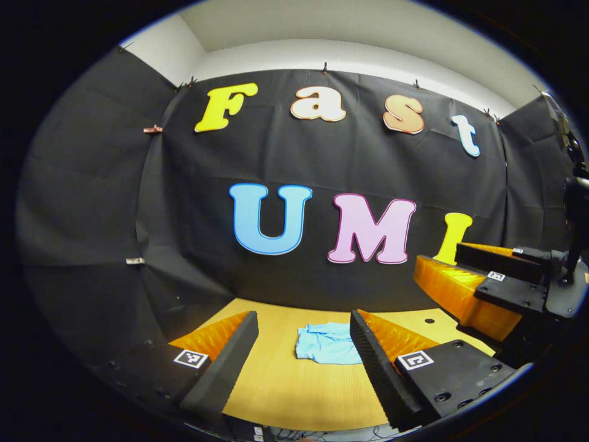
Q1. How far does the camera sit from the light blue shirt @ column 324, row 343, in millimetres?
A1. 585

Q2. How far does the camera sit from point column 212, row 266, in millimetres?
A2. 851

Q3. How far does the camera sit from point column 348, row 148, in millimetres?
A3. 716

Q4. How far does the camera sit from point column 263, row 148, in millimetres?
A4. 758

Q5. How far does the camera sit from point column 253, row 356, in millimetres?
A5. 481

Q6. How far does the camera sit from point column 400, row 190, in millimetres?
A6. 703

